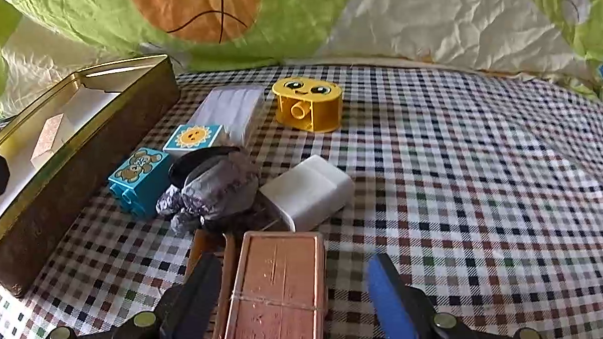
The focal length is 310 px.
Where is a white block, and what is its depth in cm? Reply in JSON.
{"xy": [307, 192], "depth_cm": 17.5}
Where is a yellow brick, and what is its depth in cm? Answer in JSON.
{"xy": [308, 106], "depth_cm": 24.5}
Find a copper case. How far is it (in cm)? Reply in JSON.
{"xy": [275, 305], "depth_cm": 12.7}
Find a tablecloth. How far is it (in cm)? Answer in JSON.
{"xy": [489, 186], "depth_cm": 19.0}
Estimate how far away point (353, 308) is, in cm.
14.0
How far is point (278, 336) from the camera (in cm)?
11.7
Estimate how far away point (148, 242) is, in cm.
17.9
